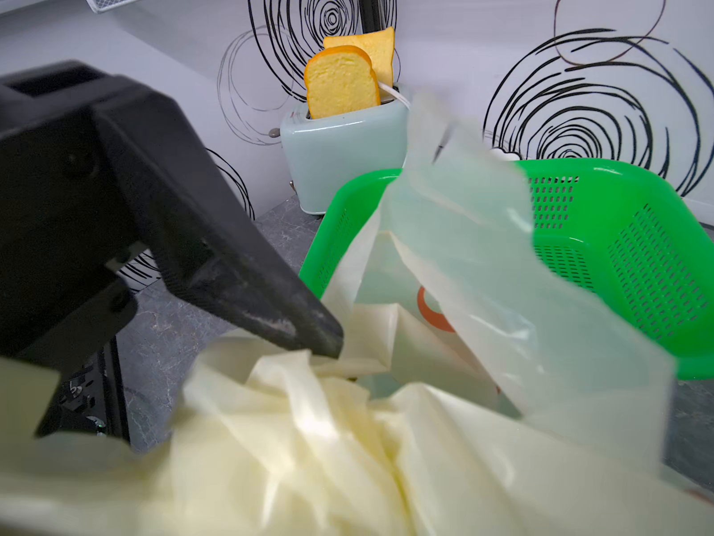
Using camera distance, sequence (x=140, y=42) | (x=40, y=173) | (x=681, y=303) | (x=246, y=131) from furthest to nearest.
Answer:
(x=246, y=131), (x=140, y=42), (x=681, y=303), (x=40, y=173)

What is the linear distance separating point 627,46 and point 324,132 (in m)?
0.412

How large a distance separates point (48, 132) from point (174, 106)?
0.027 m

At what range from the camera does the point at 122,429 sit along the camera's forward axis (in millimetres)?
358

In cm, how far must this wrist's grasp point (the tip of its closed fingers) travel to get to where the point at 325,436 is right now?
4.1

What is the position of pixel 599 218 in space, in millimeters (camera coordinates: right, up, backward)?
(299, 57, -387)

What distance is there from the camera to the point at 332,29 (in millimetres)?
617

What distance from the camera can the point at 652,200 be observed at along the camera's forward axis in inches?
12.98

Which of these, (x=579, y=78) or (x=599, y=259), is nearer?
(x=599, y=259)

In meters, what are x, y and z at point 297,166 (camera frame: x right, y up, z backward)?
(-0.101, 0.159, -0.496)

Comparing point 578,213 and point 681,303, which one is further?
point 578,213

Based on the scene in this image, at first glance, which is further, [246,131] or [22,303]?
[246,131]

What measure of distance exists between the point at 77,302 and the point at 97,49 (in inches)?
21.14

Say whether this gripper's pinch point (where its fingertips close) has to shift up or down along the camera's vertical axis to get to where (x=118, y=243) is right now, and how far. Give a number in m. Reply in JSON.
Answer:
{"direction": "up", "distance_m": 0.058}

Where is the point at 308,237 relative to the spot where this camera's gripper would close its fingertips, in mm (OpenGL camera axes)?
(-86, 102, -445)

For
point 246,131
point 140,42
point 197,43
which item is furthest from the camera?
point 246,131

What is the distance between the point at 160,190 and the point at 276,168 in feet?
2.112

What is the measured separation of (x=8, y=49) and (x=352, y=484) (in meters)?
0.624

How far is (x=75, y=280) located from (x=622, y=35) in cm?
60.6

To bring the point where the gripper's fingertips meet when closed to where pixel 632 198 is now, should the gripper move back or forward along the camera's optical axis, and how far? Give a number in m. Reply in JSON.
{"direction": "forward", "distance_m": 0.256}

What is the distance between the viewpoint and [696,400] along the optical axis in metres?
0.286

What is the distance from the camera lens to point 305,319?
7.5 cm

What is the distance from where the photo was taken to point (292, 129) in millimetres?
464

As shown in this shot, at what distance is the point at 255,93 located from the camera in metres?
0.576

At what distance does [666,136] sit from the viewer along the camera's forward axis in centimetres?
42.5

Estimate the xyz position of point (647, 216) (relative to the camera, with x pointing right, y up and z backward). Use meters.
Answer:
(0.303, 0.051, -0.332)

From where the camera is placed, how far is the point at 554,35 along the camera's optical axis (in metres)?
0.456
